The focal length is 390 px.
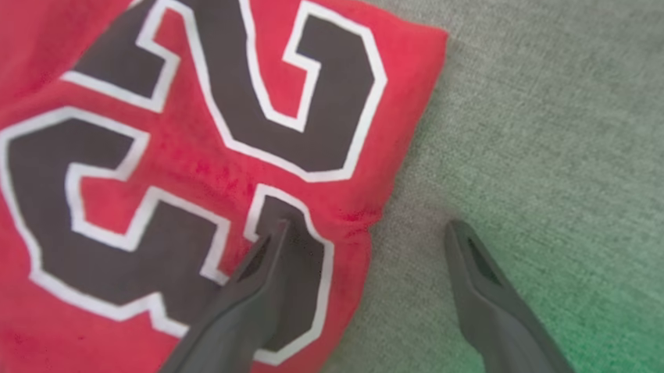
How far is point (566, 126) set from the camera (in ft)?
0.289

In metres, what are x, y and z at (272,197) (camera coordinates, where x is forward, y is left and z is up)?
(0.098, 0.015, -0.003)

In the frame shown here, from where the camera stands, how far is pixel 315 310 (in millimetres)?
95

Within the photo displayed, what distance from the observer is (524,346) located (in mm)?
67

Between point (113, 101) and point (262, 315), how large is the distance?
64mm

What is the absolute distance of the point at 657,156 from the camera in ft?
0.264

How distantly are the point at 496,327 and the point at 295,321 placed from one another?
0.149 feet

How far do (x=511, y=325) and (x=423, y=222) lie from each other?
35 mm

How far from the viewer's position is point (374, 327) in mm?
104

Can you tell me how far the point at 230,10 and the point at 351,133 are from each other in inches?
1.73

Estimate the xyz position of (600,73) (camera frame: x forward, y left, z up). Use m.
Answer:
(0.086, -0.064, 0.027)

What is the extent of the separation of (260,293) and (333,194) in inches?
1.10

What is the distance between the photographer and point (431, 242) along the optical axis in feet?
0.324

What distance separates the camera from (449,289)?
3.79 inches

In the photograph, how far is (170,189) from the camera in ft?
0.329

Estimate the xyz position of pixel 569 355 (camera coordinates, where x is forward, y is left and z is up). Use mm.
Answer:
(84, -53, -38)

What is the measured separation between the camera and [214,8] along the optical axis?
0.320 feet

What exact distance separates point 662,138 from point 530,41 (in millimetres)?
38
